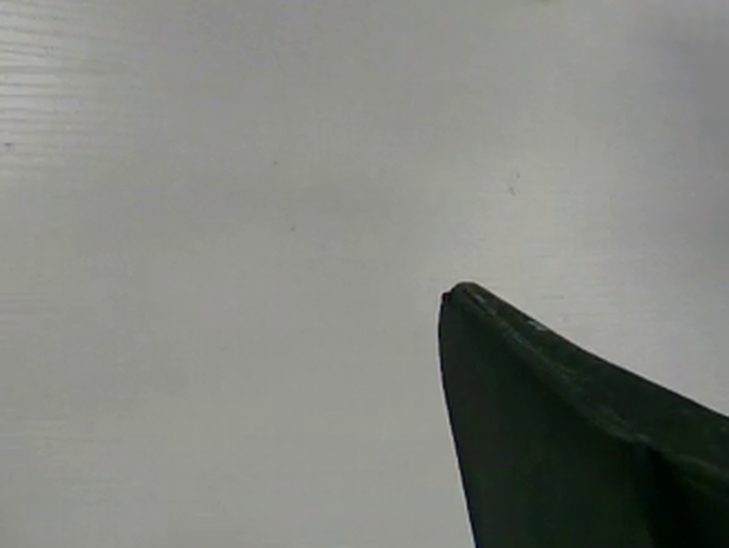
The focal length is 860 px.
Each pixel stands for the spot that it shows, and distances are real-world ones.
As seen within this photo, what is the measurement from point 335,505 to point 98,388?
10.3cm

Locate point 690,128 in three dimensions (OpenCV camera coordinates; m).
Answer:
(0.148, -0.068, 0.419)

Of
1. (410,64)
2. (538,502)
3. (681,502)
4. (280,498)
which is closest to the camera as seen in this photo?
(681,502)

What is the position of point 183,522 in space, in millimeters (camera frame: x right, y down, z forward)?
(-66, 91, 316)

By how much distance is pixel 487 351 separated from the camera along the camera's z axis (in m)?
0.126

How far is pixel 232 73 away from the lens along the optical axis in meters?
0.330

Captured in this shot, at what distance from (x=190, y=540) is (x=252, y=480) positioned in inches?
1.22

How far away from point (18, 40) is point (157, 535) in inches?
7.41

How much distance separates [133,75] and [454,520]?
21.6 cm

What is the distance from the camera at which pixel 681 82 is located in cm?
41.8

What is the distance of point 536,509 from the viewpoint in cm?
10.9

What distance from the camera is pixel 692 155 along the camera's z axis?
0.418 metres

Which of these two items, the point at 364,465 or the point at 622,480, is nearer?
the point at 622,480

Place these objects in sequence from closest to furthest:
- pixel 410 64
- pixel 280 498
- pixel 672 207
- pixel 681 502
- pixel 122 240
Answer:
pixel 681 502, pixel 122 240, pixel 280 498, pixel 410 64, pixel 672 207

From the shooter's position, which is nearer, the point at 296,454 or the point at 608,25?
the point at 296,454

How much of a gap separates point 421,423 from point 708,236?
0.166m

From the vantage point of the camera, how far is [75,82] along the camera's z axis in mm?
305

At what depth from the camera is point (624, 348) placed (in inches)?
15.64

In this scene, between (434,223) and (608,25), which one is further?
(608,25)

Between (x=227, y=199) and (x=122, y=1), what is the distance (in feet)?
0.283

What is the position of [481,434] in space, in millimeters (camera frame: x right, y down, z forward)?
(16, 23, 131)

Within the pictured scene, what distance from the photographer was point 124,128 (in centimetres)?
31.2

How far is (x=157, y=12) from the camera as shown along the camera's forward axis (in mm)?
318
